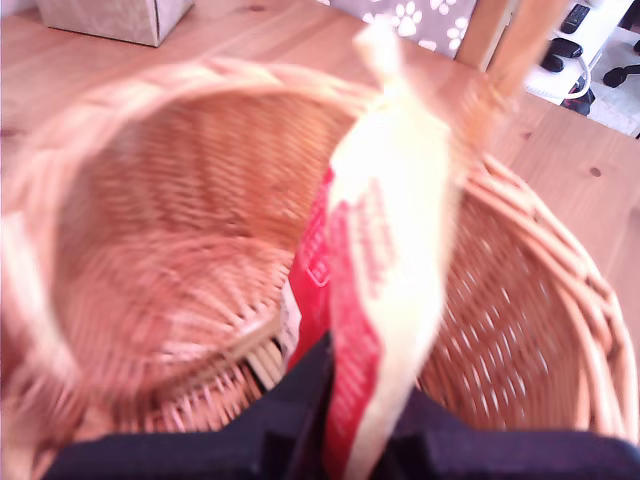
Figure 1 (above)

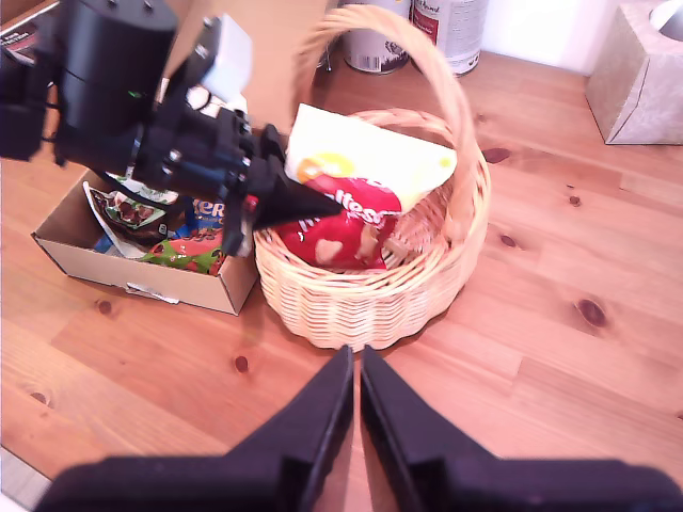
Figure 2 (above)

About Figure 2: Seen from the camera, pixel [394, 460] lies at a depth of 83 millimetres.
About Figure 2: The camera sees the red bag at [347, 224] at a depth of 384 millimetres.
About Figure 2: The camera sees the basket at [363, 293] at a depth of 350 millimetres.
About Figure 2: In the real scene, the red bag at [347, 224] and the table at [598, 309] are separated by 265 millimetres, point to point.
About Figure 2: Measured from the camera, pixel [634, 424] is 401 millimetres away.
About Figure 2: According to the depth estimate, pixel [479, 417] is 409 millimetres from the camera.
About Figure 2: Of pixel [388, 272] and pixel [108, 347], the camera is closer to pixel [388, 272].
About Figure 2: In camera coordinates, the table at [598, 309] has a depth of 466 millimetres.
